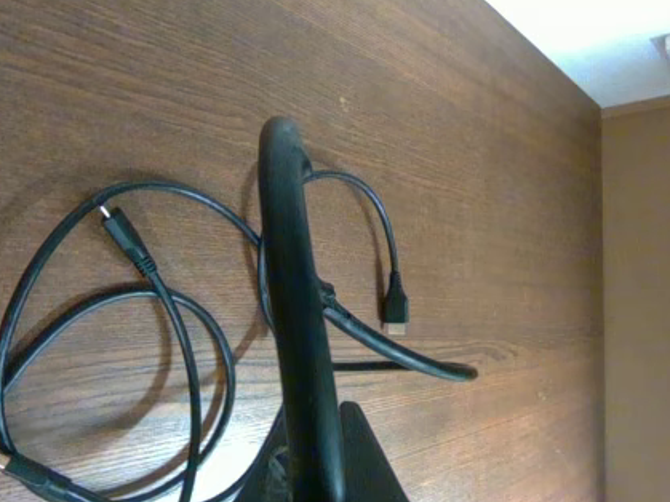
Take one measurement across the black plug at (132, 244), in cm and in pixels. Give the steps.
Actual size ~ 4.3 cm
Edges: (103, 206), (153, 272)
Size in pixels = sqrt((153 - 103)**2 + (272 - 206)**2) = 83 px
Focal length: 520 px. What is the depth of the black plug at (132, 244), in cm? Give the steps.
Distance from the camera = focal length * actual size / size in pixels = 520 * 4.3 / 83 = 26.9 cm
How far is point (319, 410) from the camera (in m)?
0.067
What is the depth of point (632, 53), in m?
0.732
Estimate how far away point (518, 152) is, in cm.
66.6
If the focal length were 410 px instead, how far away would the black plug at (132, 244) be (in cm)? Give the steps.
Distance from the camera = focal length * actual size / size in pixels = 410 * 4.3 / 83 = 21.2 cm
